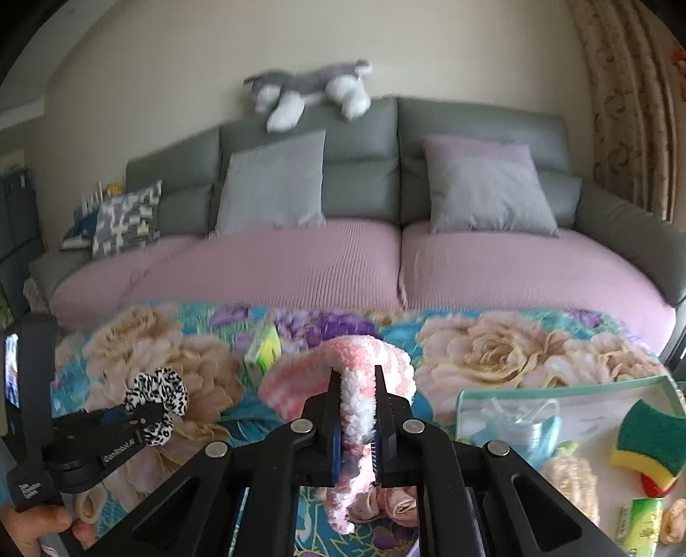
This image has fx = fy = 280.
How far into the scene is the pink-and-white fuzzy cloth at (348, 365), counting from the camera? No need to be exact.
Approx. 11 cm

How far would I have to move to get from the pink-and-white fuzzy cloth at (348, 365) to the spot at (532, 367) in a straight line? No need to be exact.
Approx. 29 cm

How far from the camera would you say the spot at (532, 367) is? No need to be exact.
Approx. 26 cm

Give me the depth of the spot at (347, 413). No need to be exact.
Approx. 8 cm

Judging by depth only, is the spot at (568, 229) nearer to the viewer than the spot at (436, 446)?
No

Find the distance between the spot at (495, 184) and the camera. No need to be exact.
Approx. 69 cm

